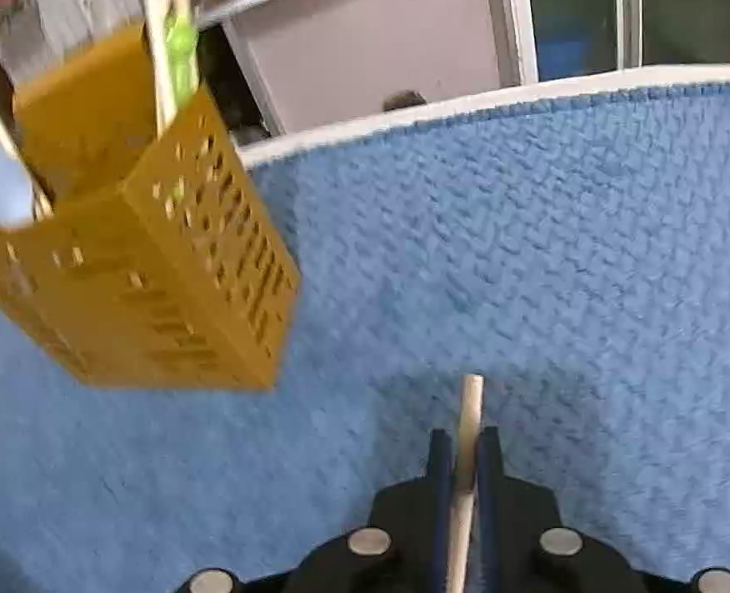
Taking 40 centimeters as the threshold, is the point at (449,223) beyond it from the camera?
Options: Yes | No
No
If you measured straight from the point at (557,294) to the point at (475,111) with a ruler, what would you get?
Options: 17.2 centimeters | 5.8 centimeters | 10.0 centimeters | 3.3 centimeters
17.2 centimeters
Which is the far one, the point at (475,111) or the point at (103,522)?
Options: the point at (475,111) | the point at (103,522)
the point at (475,111)
